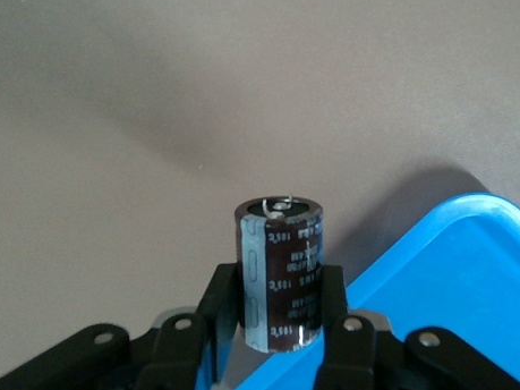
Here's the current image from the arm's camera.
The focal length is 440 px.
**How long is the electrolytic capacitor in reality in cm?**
Roughly 5.2 centimetres.

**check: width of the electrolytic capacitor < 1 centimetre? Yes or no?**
No.

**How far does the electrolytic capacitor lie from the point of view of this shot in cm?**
It's 13.7 centimetres away.

